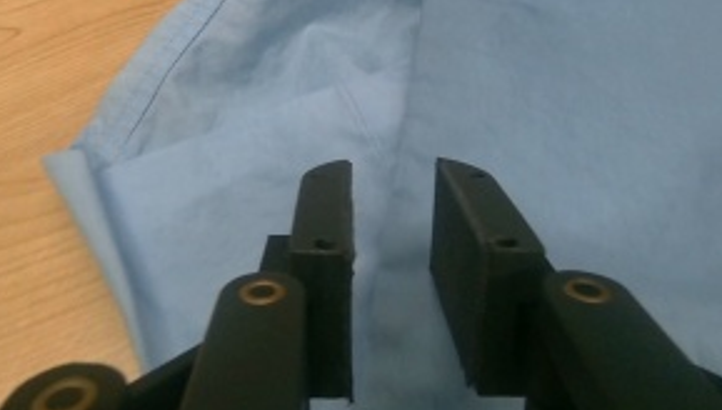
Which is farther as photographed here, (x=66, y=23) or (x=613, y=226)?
(x=66, y=23)

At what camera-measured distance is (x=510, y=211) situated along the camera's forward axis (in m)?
0.085

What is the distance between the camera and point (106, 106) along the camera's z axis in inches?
5.75

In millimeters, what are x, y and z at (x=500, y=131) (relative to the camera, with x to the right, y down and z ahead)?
(36, -19, 140)

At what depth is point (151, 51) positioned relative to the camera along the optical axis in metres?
0.146

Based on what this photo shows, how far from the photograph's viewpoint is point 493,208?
0.280 ft

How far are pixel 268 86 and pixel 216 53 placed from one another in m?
0.017

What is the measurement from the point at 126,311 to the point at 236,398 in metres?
0.076

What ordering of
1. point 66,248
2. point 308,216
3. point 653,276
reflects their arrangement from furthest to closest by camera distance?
1. point 66,248
2. point 653,276
3. point 308,216

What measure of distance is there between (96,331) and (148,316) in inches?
1.03

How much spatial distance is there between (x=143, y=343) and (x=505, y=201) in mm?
72

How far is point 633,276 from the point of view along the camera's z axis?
11.4cm

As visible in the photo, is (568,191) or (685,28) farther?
(685,28)

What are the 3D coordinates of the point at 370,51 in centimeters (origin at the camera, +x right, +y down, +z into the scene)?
(0.3, -4.6, 16.0)

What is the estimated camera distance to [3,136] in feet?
0.492

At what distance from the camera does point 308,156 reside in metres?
0.136

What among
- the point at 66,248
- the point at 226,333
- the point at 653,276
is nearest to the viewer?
the point at 226,333

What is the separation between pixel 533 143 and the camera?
0.454 feet

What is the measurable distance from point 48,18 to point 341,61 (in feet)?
0.323

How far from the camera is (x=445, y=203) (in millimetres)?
96

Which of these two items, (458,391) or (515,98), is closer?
(458,391)

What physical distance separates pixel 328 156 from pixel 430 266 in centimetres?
4.1

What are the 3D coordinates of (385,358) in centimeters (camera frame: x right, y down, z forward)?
(0.4, 2.7, 9.9)
